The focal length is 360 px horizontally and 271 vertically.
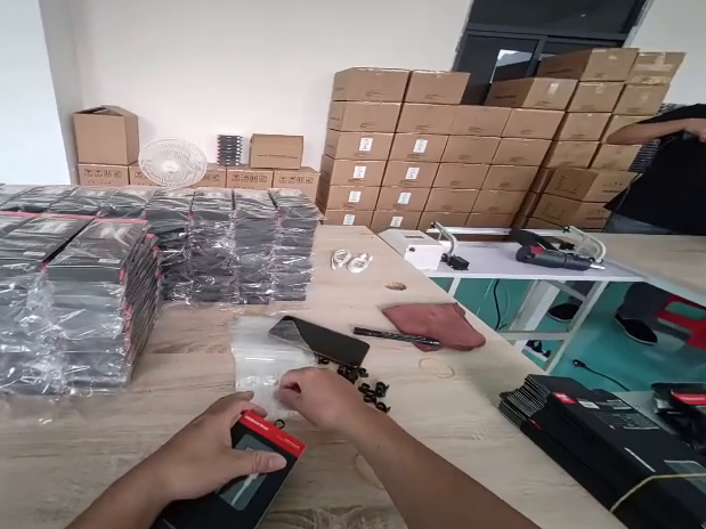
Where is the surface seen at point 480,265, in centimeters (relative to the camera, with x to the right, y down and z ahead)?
(35.6, -0.3, 123.1)

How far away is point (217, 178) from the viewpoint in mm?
2149

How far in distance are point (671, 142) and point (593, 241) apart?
0.720 metres

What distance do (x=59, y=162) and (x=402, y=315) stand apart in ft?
7.376

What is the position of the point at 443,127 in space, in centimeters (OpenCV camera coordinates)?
(54.4, -114.0, 238.4)

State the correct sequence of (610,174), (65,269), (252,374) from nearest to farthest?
(65,269), (252,374), (610,174)

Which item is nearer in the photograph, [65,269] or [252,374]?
[65,269]

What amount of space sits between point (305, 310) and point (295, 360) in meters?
0.160

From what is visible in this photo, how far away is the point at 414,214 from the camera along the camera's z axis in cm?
279.7

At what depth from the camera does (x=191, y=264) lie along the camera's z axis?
2.089ft

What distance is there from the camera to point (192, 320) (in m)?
0.651

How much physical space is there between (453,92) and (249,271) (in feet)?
7.362

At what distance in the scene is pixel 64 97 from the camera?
159.1 cm

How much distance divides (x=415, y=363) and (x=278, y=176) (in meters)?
2.046

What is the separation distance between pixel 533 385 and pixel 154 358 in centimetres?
52.7

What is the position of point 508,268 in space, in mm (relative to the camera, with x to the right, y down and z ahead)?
(436, 8, 1262)

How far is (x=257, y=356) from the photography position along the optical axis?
0.584m

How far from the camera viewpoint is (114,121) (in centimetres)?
182.2

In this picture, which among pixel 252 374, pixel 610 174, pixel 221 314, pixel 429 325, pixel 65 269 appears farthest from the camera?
pixel 610 174

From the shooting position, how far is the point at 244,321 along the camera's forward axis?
66.8 cm

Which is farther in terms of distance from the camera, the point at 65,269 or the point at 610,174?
the point at 610,174

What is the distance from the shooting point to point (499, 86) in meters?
2.768
